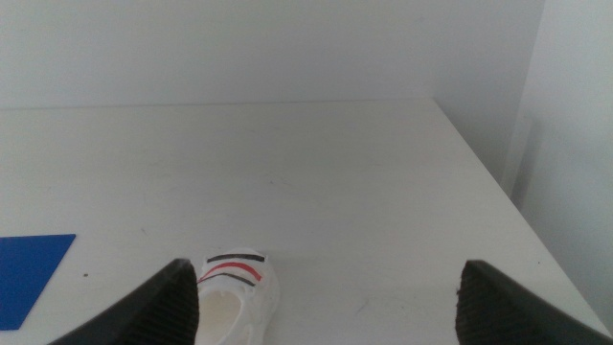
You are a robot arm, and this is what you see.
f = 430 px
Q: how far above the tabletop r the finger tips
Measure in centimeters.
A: 15.6
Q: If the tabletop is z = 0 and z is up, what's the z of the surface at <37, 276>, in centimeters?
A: 0.0
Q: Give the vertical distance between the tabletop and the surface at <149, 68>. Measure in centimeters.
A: 5.2
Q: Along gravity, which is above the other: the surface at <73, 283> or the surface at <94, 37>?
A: surface at <94, 37>
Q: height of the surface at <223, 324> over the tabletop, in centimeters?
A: 2.8
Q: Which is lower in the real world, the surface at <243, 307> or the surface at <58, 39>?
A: surface at <243, 307>
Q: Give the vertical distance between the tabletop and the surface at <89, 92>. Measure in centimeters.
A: 1.9
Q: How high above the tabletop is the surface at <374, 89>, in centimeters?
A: 1.5
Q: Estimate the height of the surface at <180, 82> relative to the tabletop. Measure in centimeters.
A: 3.1
